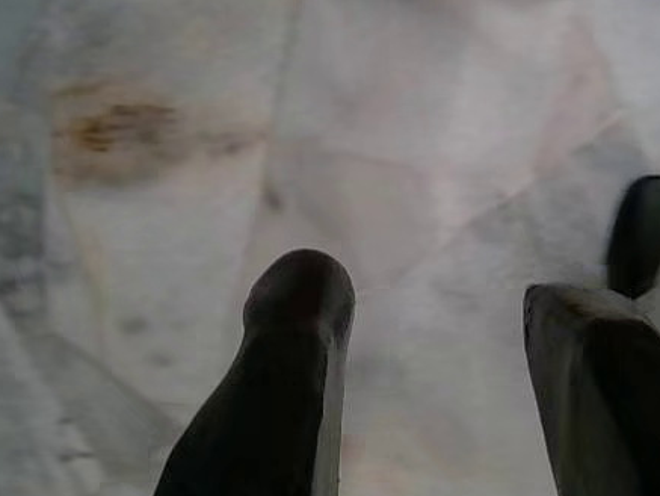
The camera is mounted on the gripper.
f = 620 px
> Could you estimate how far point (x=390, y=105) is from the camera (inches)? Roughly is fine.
It's 24 inches away.
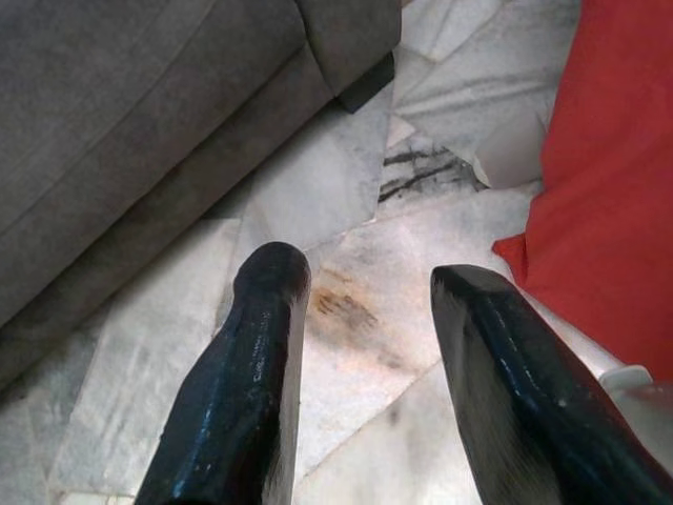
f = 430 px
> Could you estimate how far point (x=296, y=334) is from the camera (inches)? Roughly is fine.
It's 3 inches away.
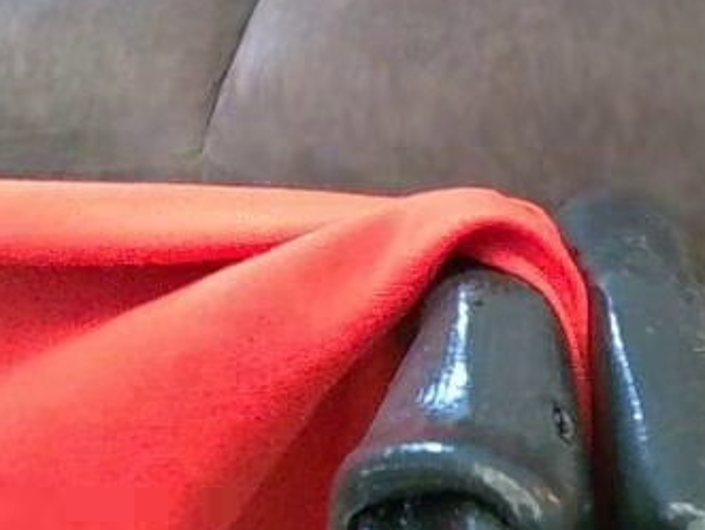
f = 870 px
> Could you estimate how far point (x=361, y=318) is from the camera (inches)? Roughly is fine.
It's 3 inches away.
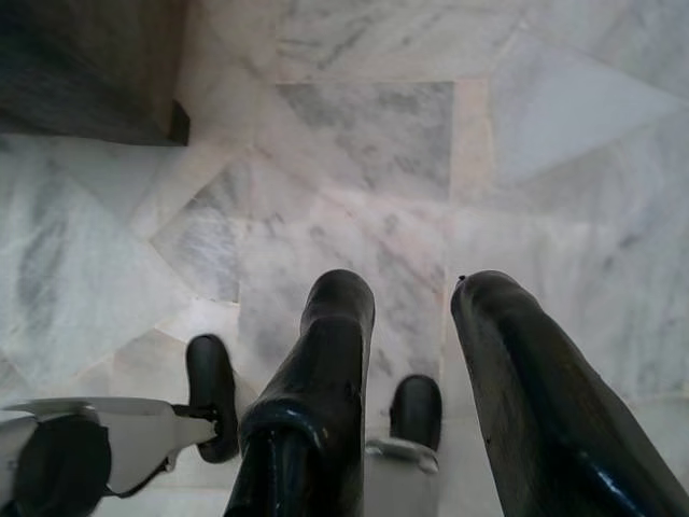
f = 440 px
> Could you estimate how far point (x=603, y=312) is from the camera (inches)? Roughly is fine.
It's 24 inches away.
